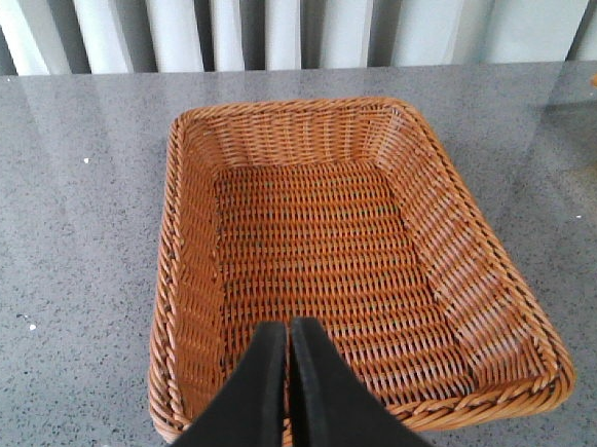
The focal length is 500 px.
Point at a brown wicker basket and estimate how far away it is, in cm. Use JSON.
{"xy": [329, 210], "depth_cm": 46.4}
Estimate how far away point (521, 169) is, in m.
0.545
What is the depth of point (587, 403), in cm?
34.4
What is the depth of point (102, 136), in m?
0.562
